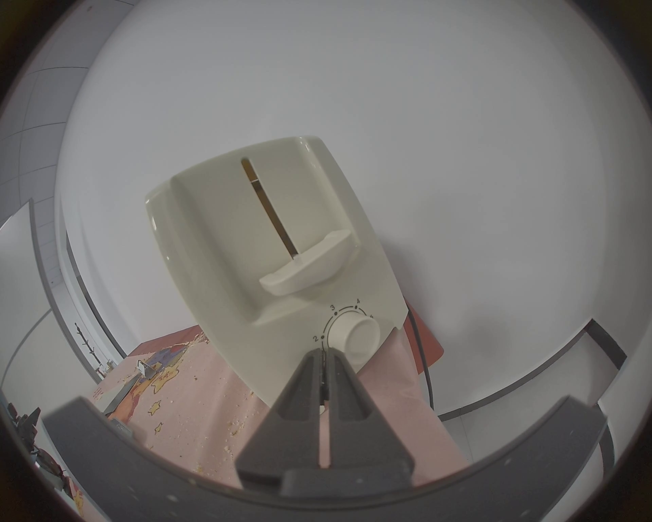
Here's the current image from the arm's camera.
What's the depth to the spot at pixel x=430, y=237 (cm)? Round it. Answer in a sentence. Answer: From the viewpoint of this photo, the spot at pixel x=430, y=237 is 26 cm away.
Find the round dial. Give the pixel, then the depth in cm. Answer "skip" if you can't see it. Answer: x=354, y=336, 9 cm
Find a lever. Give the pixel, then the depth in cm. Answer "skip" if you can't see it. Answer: x=308, y=261, 8 cm
